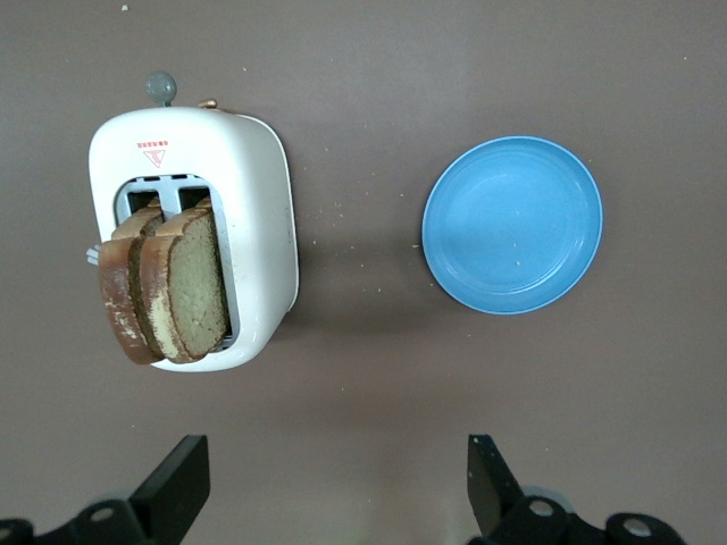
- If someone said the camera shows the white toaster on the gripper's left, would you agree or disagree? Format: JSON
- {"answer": "agree"}
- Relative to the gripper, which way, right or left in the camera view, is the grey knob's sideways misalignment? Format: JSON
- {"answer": "left"}
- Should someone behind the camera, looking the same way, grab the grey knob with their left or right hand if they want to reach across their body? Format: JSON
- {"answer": "right"}
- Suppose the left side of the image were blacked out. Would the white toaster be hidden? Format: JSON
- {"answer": "yes"}
